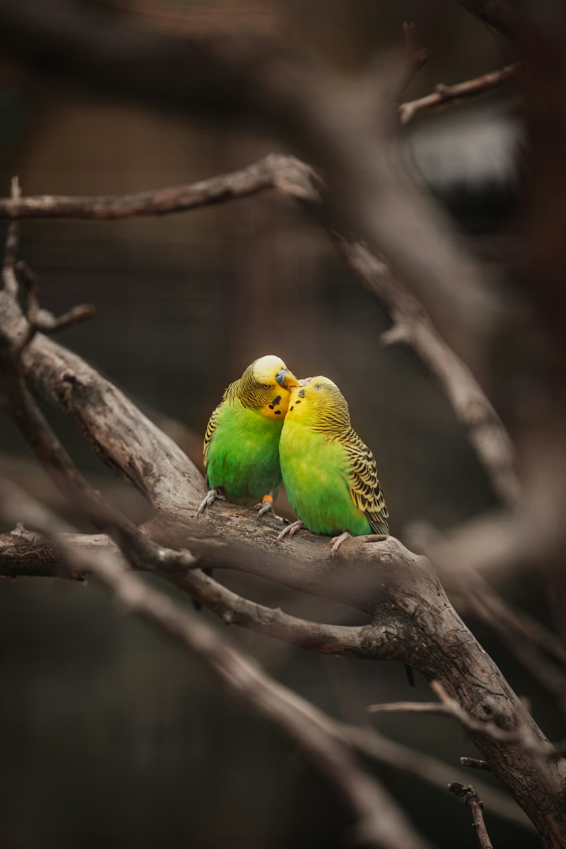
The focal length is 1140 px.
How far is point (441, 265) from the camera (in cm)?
43.6
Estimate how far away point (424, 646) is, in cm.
71.6
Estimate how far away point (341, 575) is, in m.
0.732
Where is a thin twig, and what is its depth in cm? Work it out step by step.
Position in the image: (457, 93)
Opposite edges: (399, 114), (518, 69)
Size in pixels = sqrt((518 - 399)^2 + (114 - 69)^2) = 127 px
Real size: about 8.7 cm
Depth = focal length * real size / size in pixels = 1140 * 8.7 / 127 = 78.1 cm
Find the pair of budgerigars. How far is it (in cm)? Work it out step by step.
Position in the image: (294, 453)
Opposite edges: (224, 393), (387, 532)
Size in pixels = sqrt((387 - 224)^2 + (532 - 393)^2) = 214 px
Real size: about 14.6 cm
Depth = focal length * real size / size in pixels = 1140 * 14.6 / 214 = 77.8 cm
